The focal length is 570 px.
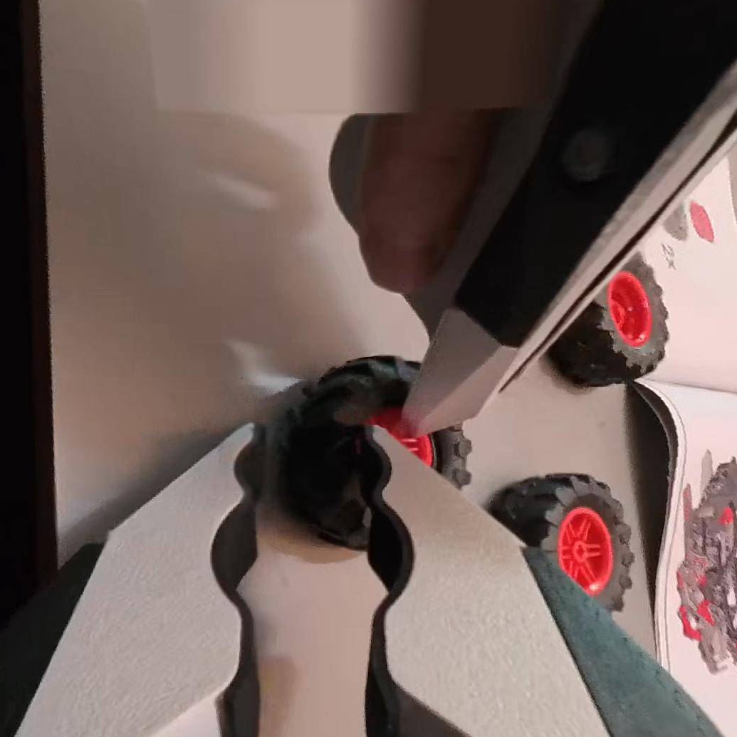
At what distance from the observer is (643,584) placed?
0.840 feet

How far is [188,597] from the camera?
0.249 ft

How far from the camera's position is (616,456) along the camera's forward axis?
0.265 meters

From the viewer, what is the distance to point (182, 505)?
0.096 meters

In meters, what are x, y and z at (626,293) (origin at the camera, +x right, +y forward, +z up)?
(0.106, 0.262, 0.027)

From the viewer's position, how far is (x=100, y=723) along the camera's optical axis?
57mm

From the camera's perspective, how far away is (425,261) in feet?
0.384

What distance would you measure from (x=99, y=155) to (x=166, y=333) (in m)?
0.047

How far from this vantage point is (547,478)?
0.672 feet

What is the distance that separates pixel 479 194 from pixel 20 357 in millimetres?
107

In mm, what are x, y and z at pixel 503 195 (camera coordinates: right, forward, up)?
(21, 102, 26)

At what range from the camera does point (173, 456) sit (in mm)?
143

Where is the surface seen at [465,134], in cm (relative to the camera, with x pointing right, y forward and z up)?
(1.4, 9.8, 3.3)

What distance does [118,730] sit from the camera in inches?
2.21
